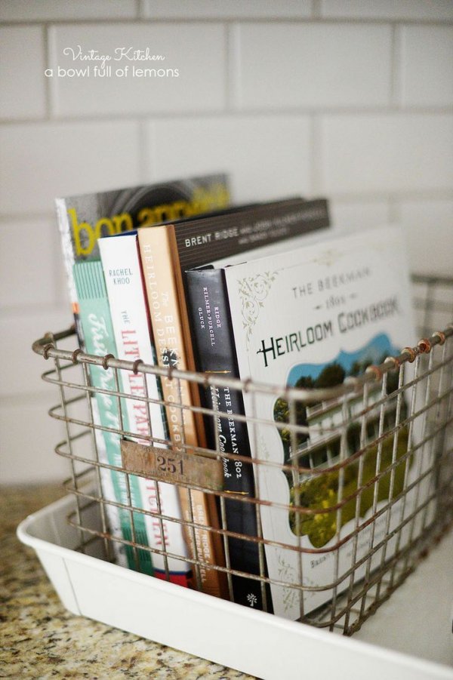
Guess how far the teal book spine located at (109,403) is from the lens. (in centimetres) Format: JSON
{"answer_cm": 67}
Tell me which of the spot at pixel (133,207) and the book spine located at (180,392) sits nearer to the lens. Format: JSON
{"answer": "book spine located at (180,392)"}
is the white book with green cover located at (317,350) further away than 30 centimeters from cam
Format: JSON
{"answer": true}
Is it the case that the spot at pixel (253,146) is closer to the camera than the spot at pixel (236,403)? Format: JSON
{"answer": false}
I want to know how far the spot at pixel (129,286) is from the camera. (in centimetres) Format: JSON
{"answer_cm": 63}
